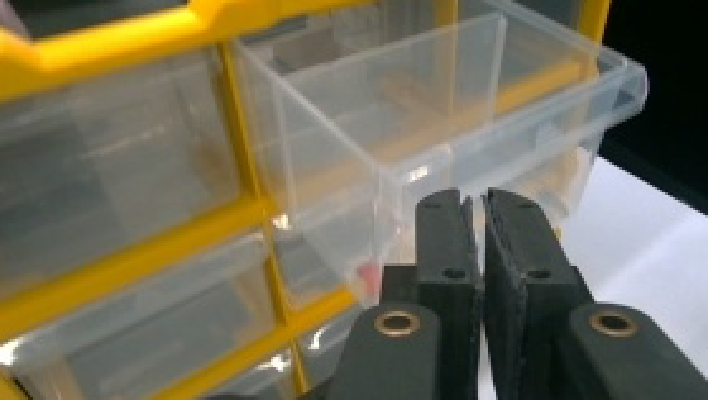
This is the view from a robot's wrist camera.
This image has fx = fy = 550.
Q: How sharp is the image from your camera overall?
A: Soft and somewhat blurry
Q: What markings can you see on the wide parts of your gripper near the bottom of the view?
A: Each side has a round hole ringed with a brassy, copper-coloured rim.
Q: I want to know how far the spot at (130, 358) is from the point seen at (44, 54).
A: The distance is about 151 millimeters.
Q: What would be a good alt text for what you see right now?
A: A dark robot gripper in front of an open clear drawer in a yellow-framed storage cabinet.
